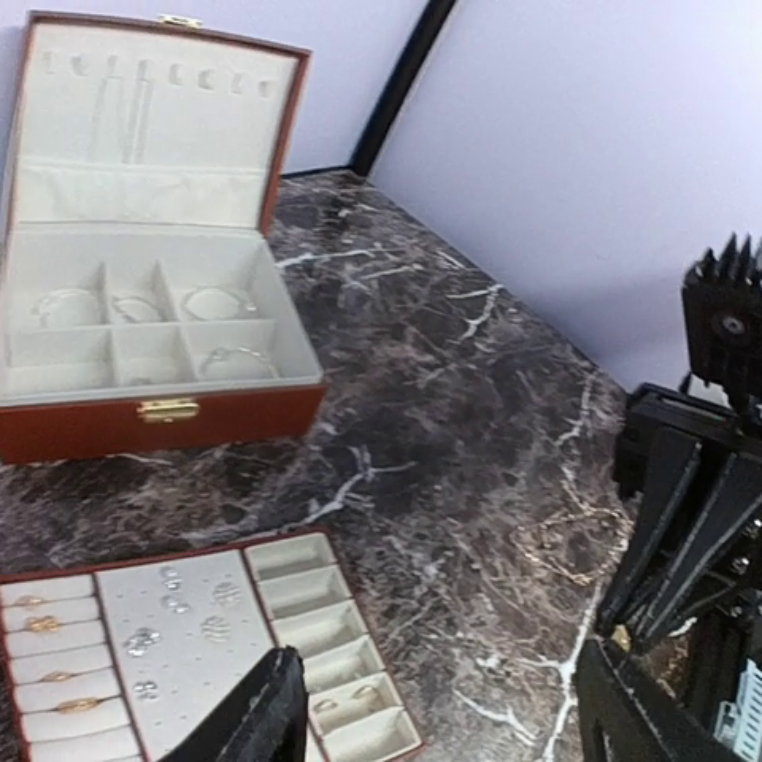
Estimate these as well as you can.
### Say how far the tool tip is from the box lid at (150, 123). Measure in cm. Number only.
43.4

### How far ahead along the tool axis is the cream-lined tray at (124, 651) from the TCP in cm? Number only.
8.8

### Which side would I find the cream-lined tray at (124, 651) on relative to my fingers, left or right?
left

